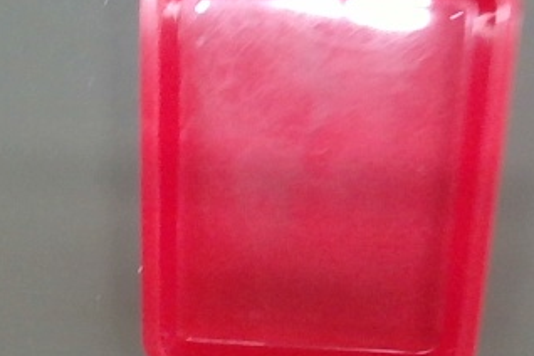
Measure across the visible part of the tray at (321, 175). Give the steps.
Actual size ≈ 26.8 cm
Edge pixels: (140, 159), (498, 177)
Apparent size = √((498 - 140)² + (177 - 159)²) = 358 px
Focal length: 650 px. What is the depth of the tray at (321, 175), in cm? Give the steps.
Depth = focal length · actual size / apparent size = 650 · 26.8 / 358 = 48.7 cm
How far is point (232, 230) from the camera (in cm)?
52.4
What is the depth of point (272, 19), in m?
0.482
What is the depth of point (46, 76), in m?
0.501
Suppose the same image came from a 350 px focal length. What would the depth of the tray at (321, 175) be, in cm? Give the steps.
Depth = focal length · actual size / apparent size = 350 · 26.8 / 358 = 26.2 cm
